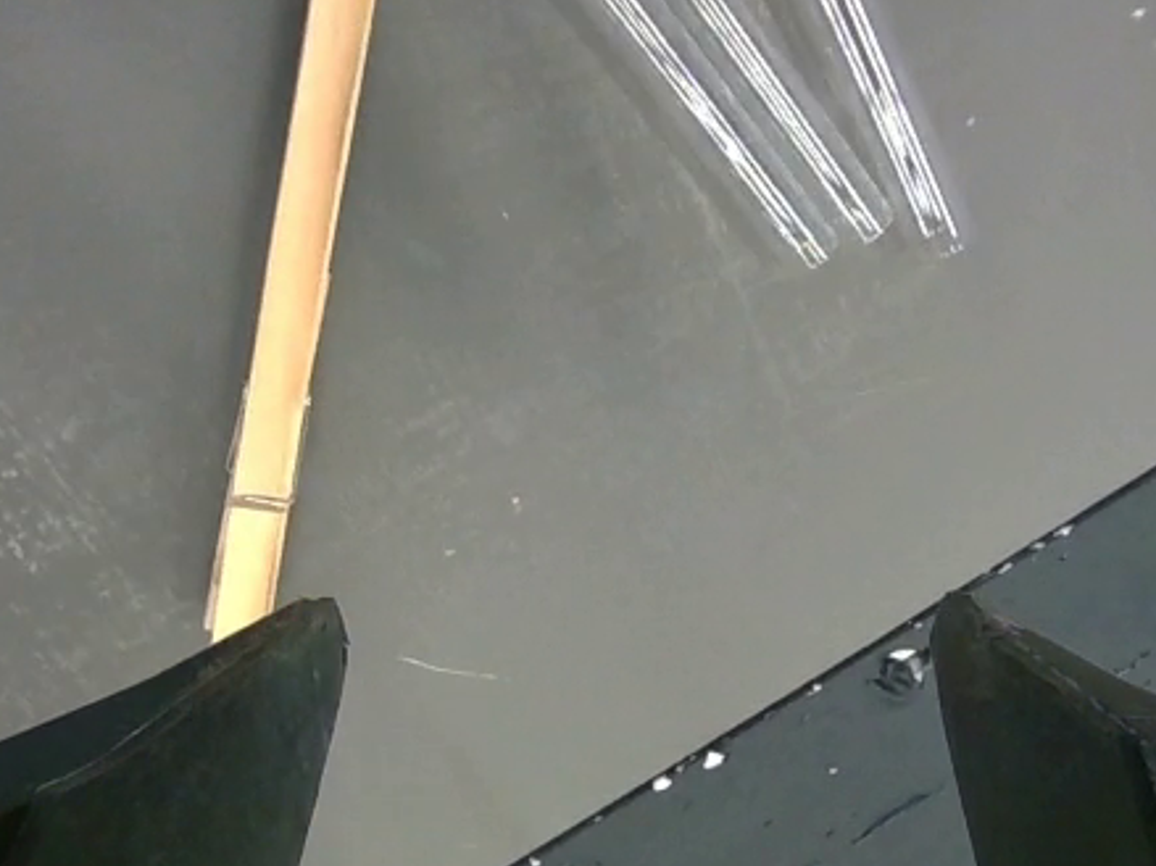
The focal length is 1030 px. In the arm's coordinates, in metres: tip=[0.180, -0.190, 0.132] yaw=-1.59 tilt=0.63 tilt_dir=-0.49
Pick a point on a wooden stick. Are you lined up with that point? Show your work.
Wooden stick: at (306, 219)
Where the gripper would land if lowered vertically: (487, 428)
Error right in the image: about -0.039 m
Error up in the image: about 0.052 m
Image right, in the arm's axes = (cos(yaw), sin(yaw)) = (cos(-1.59), sin(-1.59)) = (-0.019, -1.000)
Image up, in the arm's axes = (-sin(yaw), cos(yaw)) = (1.000, -0.019)
Move = error right * image right + error up * image up = -0.039 * (-0.019, -1.000) + 0.052 * (1.000, -0.019) = (0.053, 0.038) m
Target = tip + move = (0.180, -0.190) + (0.053, 0.038) = (0.233, -0.152) m
Distance to move = sqrt(0.053^2 + 0.038^2) = 0.065 m
Lined up (within 0.02 m)? 0.065 >= 0.02, so no
